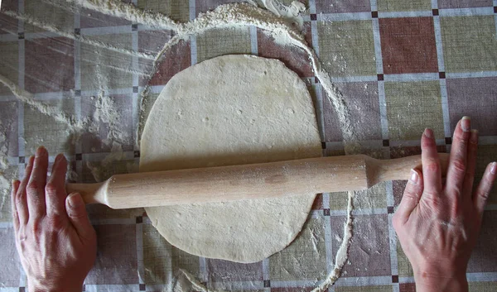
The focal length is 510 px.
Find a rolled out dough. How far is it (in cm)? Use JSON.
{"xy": [228, 137], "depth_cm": 59.3}
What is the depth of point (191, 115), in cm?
59.9
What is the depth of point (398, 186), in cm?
59.7
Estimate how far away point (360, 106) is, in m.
0.606
